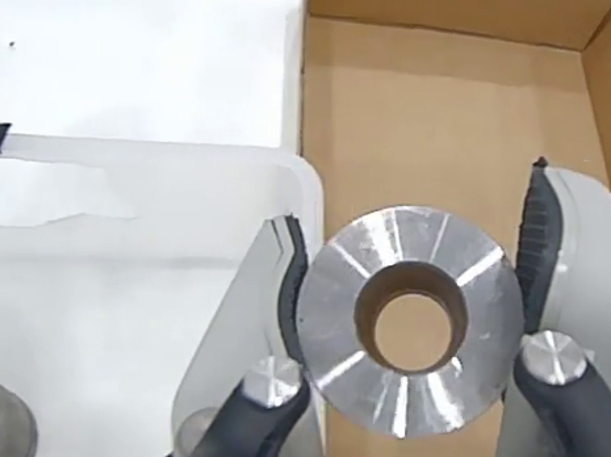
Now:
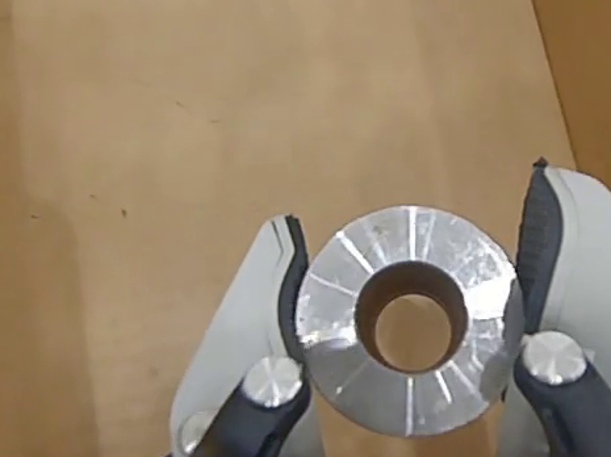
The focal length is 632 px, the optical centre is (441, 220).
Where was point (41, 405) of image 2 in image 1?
hidden
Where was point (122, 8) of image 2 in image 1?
[394, 161]
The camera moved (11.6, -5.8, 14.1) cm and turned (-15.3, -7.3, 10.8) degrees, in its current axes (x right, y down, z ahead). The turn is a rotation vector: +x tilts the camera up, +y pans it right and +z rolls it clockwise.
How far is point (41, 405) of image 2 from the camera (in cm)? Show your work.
Match in image 1: hidden, so can't triangulate
Estimated depth ≈ 18.9 cm
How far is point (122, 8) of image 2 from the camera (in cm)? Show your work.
Match in image 1: (394, 161)
Lens distortion: small
Without the rotation = (394, 161) rotated by (15.3, 7.3, -10.8) degrees = (447, -14)
Disparity in x = 447 − 122 = 325 px
Pixels from centre = 447 − 441 = 6 px
Depth = (focal length × move right − pixels from centre × move ahead) ÷ disparity = (632 × 11.6 − 6 × 14.1) ÷ 325 = (7331.2 − 84.6) ÷ 325 = 7246.6 ÷ 325 = 22.3 cm
